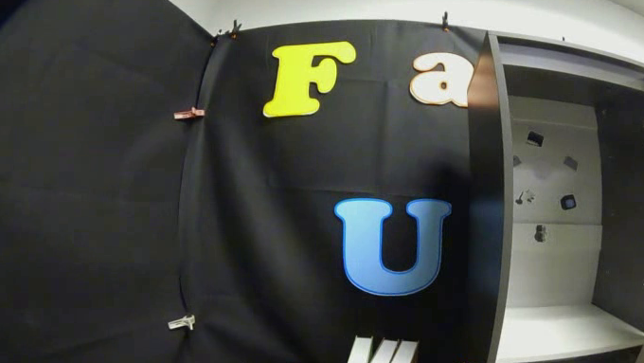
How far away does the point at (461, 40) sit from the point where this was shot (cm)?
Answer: It's about 88.4 centimetres away.
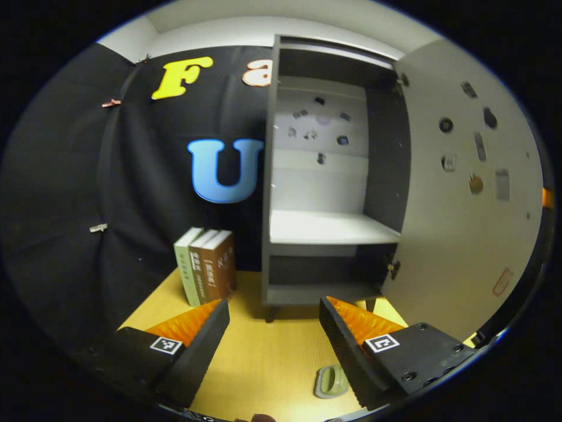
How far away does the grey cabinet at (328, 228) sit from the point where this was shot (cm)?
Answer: It's about 48.3 centimetres away.
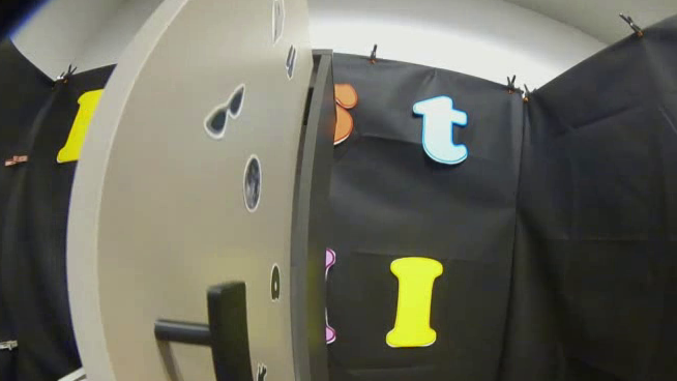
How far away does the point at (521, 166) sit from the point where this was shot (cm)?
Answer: It's about 104.1 centimetres away.
